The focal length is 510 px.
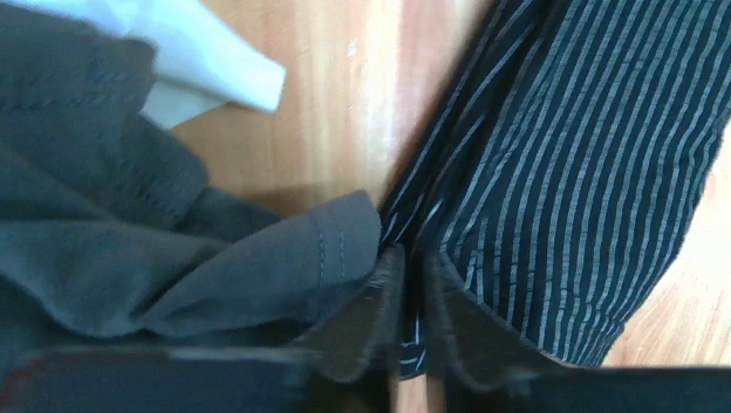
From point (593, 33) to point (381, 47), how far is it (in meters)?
0.059

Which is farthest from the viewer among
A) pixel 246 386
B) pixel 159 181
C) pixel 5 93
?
pixel 159 181

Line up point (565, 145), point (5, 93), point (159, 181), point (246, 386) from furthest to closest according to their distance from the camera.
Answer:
1. point (565, 145)
2. point (159, 181)
3. point (5, 93)
4. point (246, 386)

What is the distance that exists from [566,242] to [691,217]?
0.173ft

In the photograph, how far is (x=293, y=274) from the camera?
0.119 m

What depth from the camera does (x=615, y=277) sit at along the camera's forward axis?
160 millimetres

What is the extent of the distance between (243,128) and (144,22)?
1.32 inches

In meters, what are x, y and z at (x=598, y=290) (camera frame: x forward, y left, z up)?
(0.160, -0.076, -0.028)

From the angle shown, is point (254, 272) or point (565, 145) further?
point (565, 145)

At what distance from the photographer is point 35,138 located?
106 millimetres

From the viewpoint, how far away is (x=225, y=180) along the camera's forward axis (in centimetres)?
14.2

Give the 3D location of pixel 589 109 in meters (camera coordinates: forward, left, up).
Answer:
(0.142, -0.066, 0.029)

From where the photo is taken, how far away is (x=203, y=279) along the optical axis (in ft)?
0.362

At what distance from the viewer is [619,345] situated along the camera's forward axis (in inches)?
7.83

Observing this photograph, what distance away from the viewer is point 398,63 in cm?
13.9

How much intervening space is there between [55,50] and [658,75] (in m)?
0.154

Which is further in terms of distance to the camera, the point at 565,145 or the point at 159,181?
the point at 565,145

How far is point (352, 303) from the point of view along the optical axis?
101 mm

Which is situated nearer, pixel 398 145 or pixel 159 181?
pixel 159 181

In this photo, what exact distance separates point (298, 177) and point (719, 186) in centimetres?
15.5

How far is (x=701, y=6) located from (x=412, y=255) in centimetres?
11.2

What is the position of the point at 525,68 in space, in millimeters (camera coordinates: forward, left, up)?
(136, -44, 38)

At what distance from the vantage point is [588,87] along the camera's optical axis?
0.140 m
